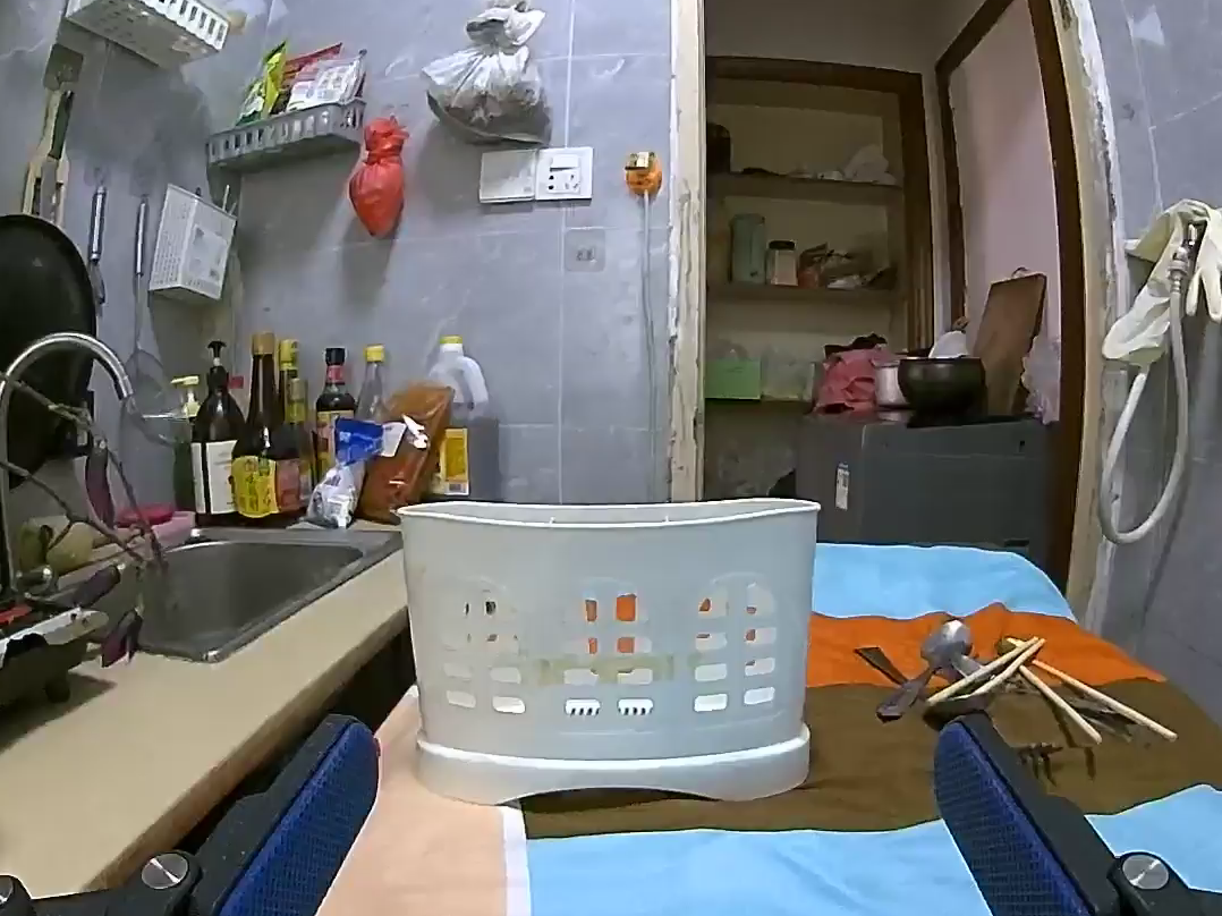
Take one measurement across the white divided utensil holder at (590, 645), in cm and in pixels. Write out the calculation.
Real size ≈ 17.6 cm
Edges: (414, 652), (806, 649)
Size in the image = √((806 - 414)² + (652 - 649)²) = 392 px
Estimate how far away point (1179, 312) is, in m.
0.774
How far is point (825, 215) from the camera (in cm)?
220.0
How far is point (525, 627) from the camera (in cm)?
28.1
